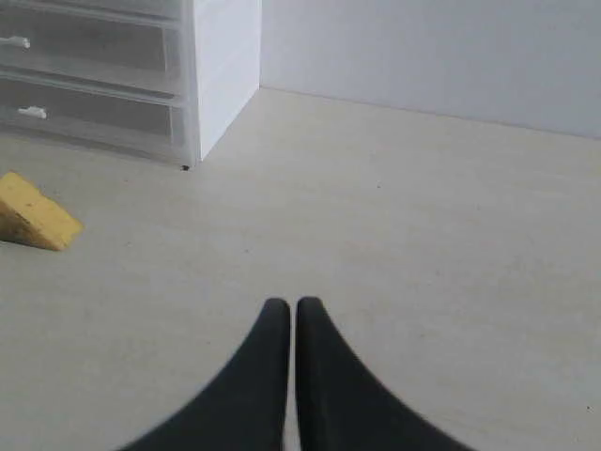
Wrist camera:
L/R offset from the jaws to the sponge at <33, 214> - Left by 207 millimetres.
fingertip approach distance the sponge at <33, 214> - 246 millimetres.
